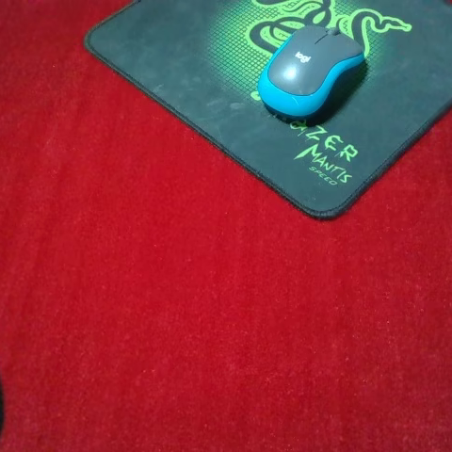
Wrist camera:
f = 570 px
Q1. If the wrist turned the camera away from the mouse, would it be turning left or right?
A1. Left.

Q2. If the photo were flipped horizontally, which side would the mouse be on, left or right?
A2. Left.

